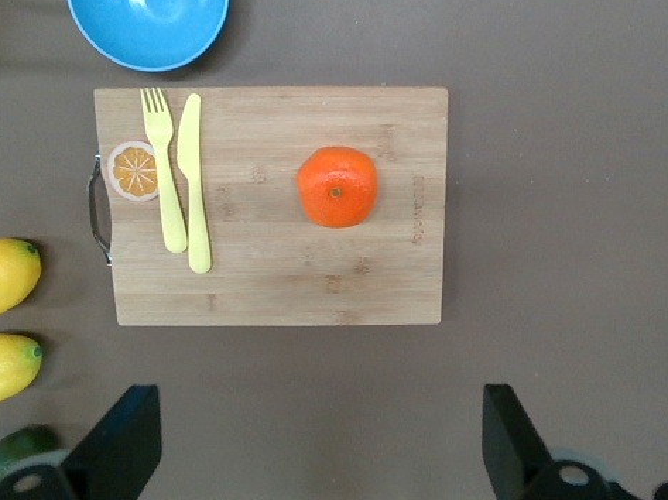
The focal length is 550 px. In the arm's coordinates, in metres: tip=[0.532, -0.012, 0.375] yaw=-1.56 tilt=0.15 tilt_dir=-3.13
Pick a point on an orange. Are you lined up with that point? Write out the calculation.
Orange: pixel (339, 177)
Going straight down, the gripper lands at: (345, 175)
Gap right in the picture ~ -0.005 m
Gap up in the picture ~ -0.001 m
Picture right, in the arm's axes = (cos(yaw), sin(yaw)) = (cos(-1.56), sin(-1.56)) = (0.011, -1.000)
Picture up, in the arm's axes = (-sin(yaw), cos(yaw)) = (1.000, 0.011)
Move = gap right * picture right + gap up * picture up = -0.005 * (0.011, -1.000) + (-0.001) * (1.000, 0.011) = (-0.001, 0.005) m
New position = tip + move = (0.532, -0.012) + (-0.001, 0.005) = (0.531, -0.007) m
Length of the move = sqrt((-0.001)**2 + 0.005**2) = 0.005 m
Lined up (within 0.02 m)? 0.005 < 0.02, so yes
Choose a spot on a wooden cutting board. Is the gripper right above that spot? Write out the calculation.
Wooden cutting board: pixel (285, 269)
Going straight down, the gripper lands at: (345, 175)
Gap right in the picture ~ -0.062 m
Gap up in the picture ~ -0.104 m
Picture right, in the arm's axes = (cos(yaw), sin(yaw)) = (cos(-1.56), sin(-1.56)) = (0.011, -1.000)
Picture up, in the arm's axes = (-sin(yaw), cos(yaw)) = (1.000, 0.011)
Move = gap right * picture right + gap up * picture up = -0.062 * (0.011, -1.000) + (-0.104) * (1.000, 0.011) = (-0.105, 0.061) m
New position = tip + move = (0.532, -0.012) + (-0.105, 0.061) = (0.427, 0.049) m
Length of the move = sqrt((-0.105)**2 + 0.061**2) = 0.121 m
Lined up (within 0.02 m)? 0.121 >= 0.02, so no
